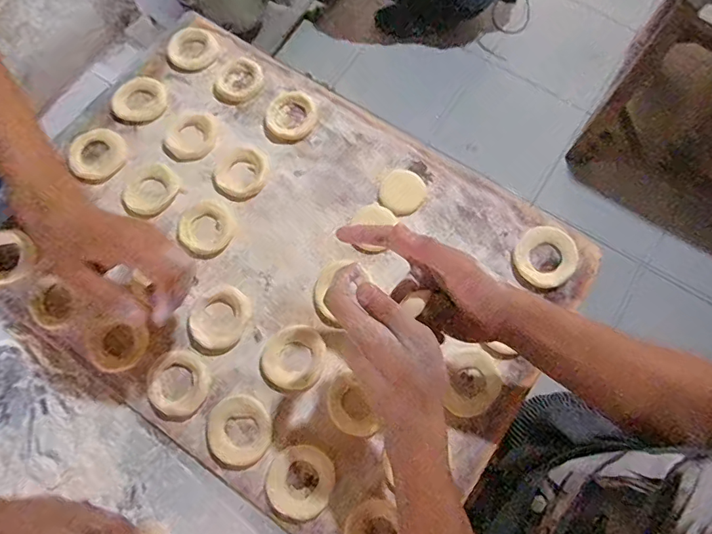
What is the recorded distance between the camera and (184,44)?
636mm

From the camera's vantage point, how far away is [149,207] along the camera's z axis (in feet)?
1.90

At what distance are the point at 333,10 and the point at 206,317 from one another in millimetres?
1516

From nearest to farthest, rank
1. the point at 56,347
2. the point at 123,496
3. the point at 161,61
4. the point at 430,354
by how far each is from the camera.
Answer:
the point at 430,354 → the point at 123,496 → the point at 56,347 → the point at 161,61

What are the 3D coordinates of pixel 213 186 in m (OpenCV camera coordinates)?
(-0.169, -0.096, 0.582)

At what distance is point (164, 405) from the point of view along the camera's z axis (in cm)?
51.5

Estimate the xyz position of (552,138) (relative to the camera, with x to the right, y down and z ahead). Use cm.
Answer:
(77.5, -50.5, 182.6)

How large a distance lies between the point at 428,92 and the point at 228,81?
141.1cm

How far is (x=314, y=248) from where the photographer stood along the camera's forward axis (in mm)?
551

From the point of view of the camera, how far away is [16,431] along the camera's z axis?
1.750 feet

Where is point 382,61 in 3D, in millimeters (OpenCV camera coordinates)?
(105, -787, 1820)

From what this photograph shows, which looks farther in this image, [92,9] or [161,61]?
[92,9]

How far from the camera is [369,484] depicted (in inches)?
18.68

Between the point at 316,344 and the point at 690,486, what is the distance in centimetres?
34.9

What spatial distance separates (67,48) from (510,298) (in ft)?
6.08

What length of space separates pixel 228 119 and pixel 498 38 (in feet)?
4.53

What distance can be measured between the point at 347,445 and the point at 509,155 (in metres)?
1.69

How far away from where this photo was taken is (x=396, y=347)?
14.24 inches

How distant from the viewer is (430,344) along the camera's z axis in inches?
14.45

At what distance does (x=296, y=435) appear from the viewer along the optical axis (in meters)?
0.50

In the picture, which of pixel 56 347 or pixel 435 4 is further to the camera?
pixel 435 4

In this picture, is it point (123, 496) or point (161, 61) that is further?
point (161, 61)

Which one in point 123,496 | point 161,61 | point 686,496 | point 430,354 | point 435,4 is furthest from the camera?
point 435,4
